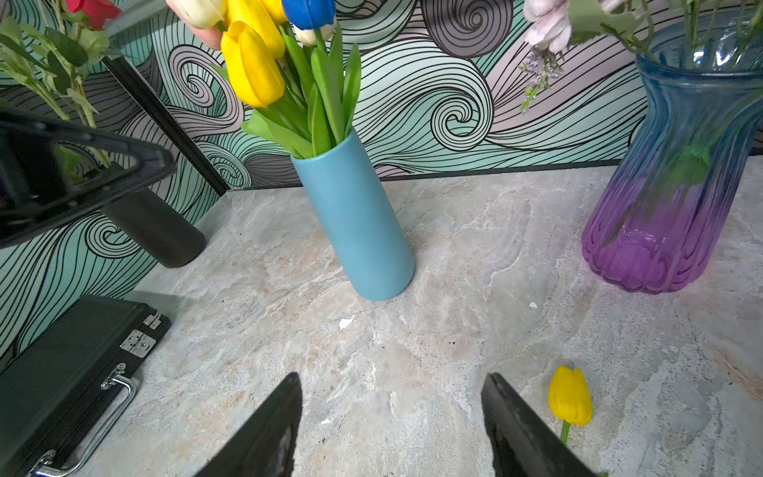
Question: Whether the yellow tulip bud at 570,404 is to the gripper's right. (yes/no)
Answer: Yes

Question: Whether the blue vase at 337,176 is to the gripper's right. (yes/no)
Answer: No

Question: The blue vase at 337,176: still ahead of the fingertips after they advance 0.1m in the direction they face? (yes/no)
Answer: Yes

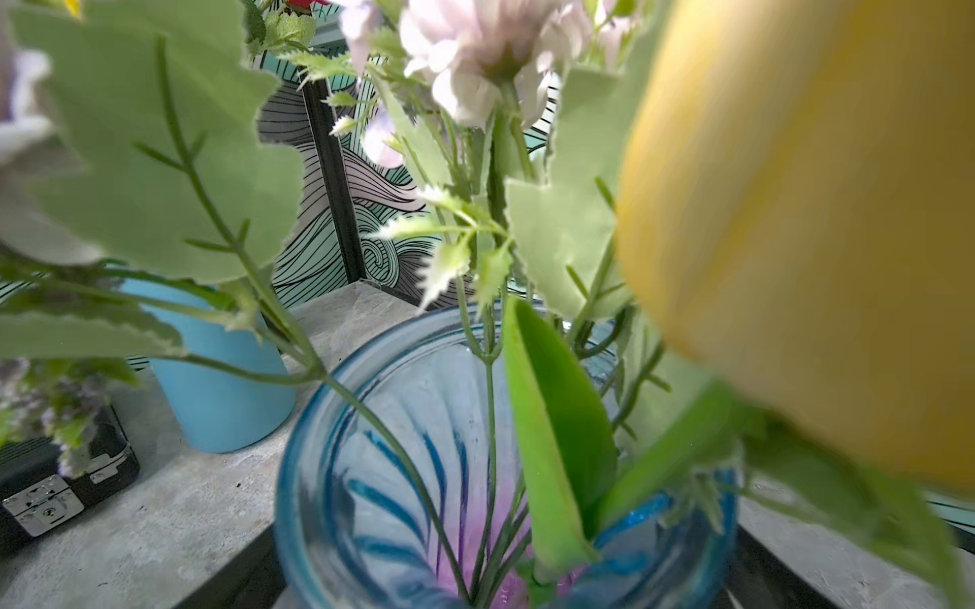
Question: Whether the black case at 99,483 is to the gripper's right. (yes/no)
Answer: No

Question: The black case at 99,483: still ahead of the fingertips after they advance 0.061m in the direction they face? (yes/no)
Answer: Yes

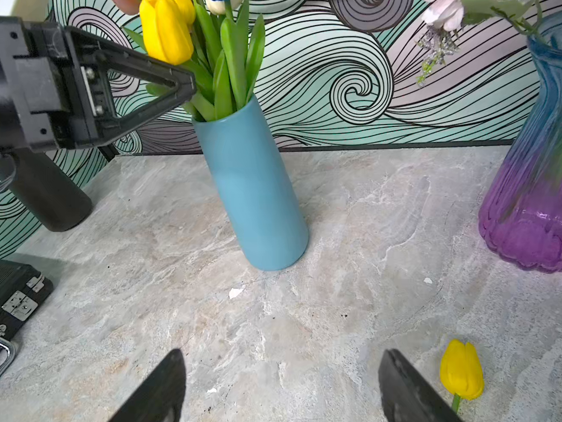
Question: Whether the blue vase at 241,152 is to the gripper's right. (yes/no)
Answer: No

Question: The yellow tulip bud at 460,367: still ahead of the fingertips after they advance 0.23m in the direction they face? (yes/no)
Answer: No

